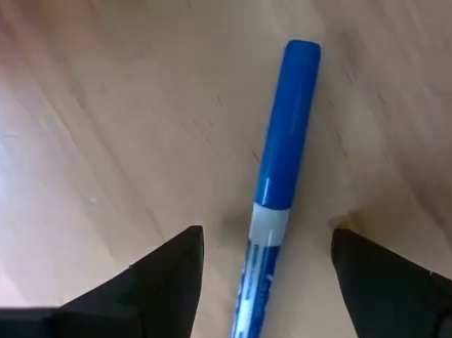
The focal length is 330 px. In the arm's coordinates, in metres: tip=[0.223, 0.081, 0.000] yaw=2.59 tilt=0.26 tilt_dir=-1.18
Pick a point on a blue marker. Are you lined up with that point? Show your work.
Blue marker: pixel (277, 184)
Where the gripper would land: (277, 245)
Gap right in the picture ~ 0.000 m
Gap up in the picture ~ 0.022 m
Picture right, in the arm's axes = (cos(yaw), sin(yaw)) = (cos(2.59), sin(2.59)) = (-0.852, 0.524)
Picture up, in the arm's axes = (-sin(yaw), cos(yaw)) = (-0.524, -0.852)
Move = gap right * picture right + gap up * picture up = 0.000 * (-0.852, 0.524) + 0.022 * (-0.524, -0.852) = (-0.012, -0.019) m
Goal = tip + move = (0.223, 0.081) + (-0.012, -0.019) = (0.211, 0.062) m
Length of the move = sqrt((-0.012)**2 + (-0.019)**2) = 0.022 m
Lined up (within 0.02 m)? 0.022 >= 0.02, so no
